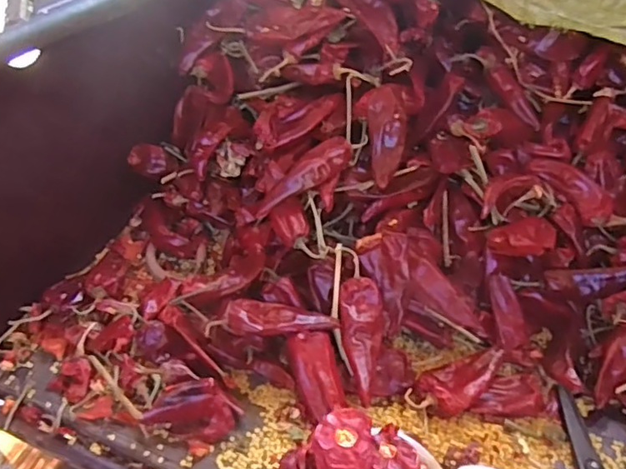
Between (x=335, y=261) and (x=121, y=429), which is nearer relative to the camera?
(x=121, y=429)

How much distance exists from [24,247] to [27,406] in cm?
15.2

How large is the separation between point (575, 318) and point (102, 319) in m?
0.388

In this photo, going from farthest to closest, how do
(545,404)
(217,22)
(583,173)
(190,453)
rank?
1. (217,22)
2. (583,173)
3. (545,404)
4. (190,453)

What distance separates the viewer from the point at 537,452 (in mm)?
391

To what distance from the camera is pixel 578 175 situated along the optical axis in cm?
46.5

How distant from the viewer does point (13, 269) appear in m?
0.497

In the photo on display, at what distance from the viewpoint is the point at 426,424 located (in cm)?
40.0

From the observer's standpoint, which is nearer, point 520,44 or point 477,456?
point 477,456

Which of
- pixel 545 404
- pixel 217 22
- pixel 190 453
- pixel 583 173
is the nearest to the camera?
pixel 190 453

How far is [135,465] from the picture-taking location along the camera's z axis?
386 millimetres

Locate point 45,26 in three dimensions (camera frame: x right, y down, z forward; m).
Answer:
(-0.177, -0.138, 0.368)

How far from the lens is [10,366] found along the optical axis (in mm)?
424

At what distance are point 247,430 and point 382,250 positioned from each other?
166mm

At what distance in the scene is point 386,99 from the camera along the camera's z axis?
1.492 ft

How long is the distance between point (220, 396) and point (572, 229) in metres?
0.306

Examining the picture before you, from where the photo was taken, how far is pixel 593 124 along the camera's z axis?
0.486 metres

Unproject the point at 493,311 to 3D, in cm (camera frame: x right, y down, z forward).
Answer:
(14.5, 6.2, 44.5)

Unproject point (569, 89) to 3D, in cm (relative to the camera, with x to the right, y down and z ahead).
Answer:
(23.3, -13.2, 49.5)

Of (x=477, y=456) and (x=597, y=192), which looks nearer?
(x=477, y=456)

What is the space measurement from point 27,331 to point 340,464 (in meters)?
0.314

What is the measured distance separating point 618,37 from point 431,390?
317 millimetres

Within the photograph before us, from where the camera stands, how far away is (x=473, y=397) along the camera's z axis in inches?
15.85
